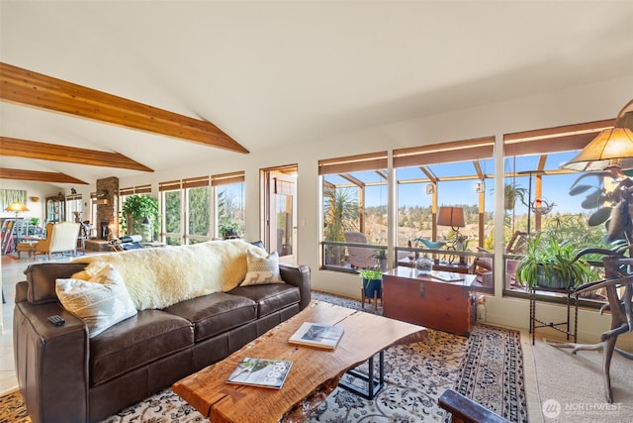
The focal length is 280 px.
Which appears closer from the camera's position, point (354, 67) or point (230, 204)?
point (354, 67)

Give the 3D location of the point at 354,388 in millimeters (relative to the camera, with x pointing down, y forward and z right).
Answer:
(1167, 1857, 251)

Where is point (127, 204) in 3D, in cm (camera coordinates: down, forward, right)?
(-18, 736, -494)

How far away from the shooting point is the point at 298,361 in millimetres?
1443

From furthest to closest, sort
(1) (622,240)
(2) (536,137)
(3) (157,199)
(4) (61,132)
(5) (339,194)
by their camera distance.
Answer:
(3) (157,199)
(4) (61,132)
(5) (339,194)
(2) (536,137)
(1) (622,240)

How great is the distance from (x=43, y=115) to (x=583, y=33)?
7.36 meters

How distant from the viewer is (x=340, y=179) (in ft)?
14.0

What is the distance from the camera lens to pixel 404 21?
2250 mm

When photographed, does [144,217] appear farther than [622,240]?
Yes

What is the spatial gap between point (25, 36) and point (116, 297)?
2.99m

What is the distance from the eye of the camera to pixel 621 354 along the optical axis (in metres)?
2.17

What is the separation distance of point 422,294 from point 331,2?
2.73 m

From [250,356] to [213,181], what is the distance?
5.13 metres

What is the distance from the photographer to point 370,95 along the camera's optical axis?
10.4 feet

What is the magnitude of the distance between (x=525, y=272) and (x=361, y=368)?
169 centimetres

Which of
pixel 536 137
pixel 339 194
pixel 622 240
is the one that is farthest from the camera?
pixel 339 194

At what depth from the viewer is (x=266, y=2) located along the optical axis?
2.30 metres

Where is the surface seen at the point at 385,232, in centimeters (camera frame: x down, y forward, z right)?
(28, 384, 94)

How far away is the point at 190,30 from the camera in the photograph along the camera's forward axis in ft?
8.91

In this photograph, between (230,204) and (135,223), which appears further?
(135,223)

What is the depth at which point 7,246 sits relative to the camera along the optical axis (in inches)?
309

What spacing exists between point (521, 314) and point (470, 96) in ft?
7.49

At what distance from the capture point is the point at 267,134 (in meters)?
4.47
